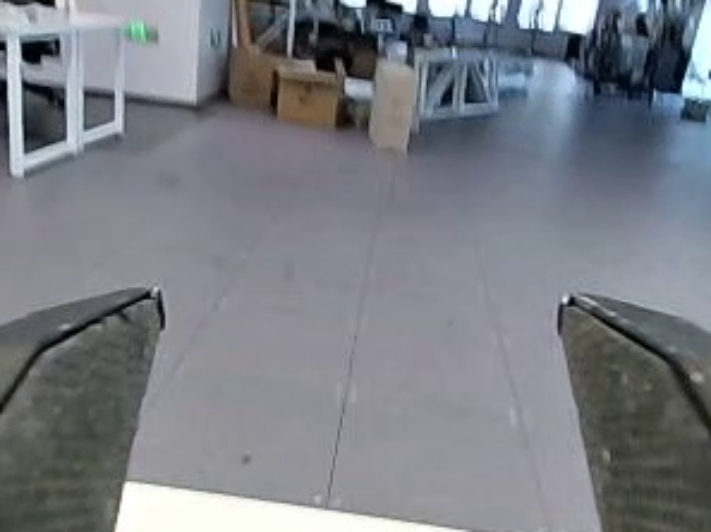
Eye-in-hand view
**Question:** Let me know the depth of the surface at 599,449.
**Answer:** approx. 84 mm

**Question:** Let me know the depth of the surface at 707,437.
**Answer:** approx. 61 mm

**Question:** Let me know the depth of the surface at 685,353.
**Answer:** approx. 71 mm

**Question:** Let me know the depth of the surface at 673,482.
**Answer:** approx. 67 mm

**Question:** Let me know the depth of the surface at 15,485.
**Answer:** approx. 64 mm

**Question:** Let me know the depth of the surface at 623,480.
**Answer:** approx. 77 mm

